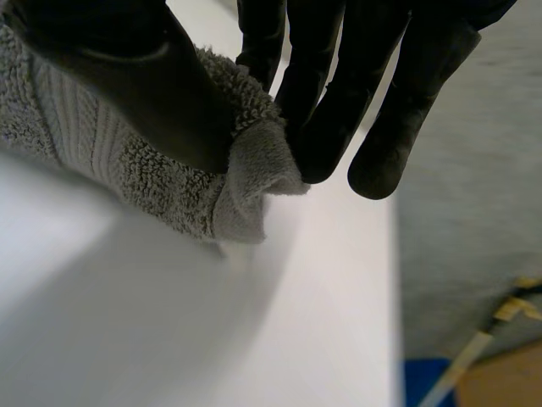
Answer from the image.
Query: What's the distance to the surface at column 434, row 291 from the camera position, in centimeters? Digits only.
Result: 78.8
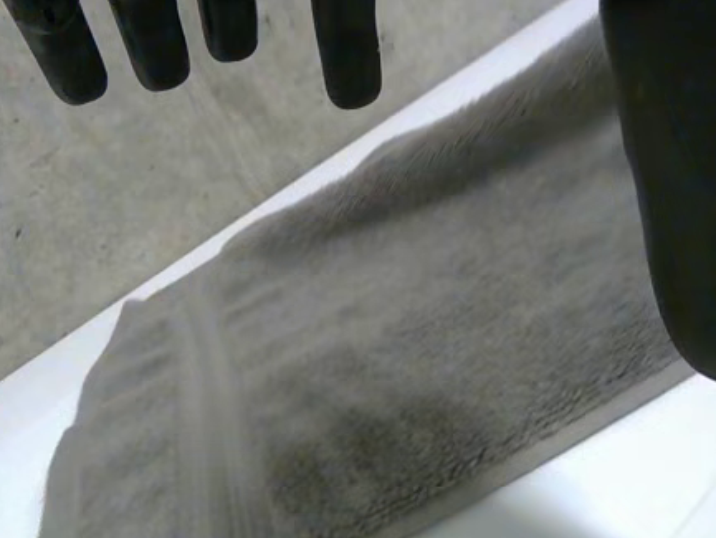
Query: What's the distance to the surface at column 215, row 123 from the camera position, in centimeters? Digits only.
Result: 63.4
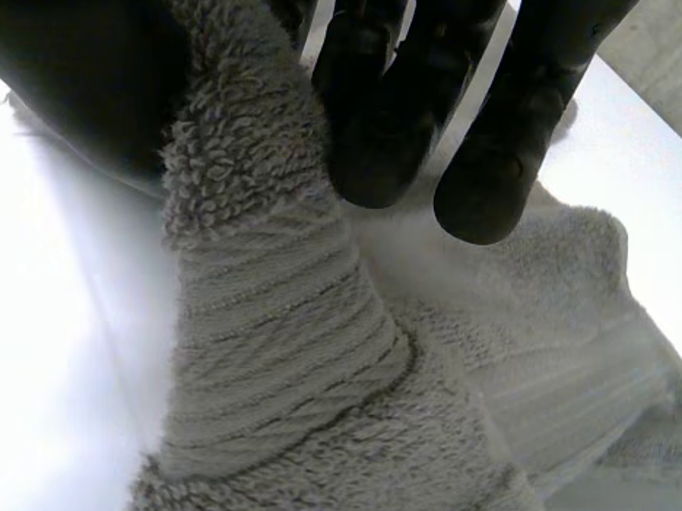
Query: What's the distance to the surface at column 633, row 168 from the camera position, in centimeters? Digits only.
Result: 47.0
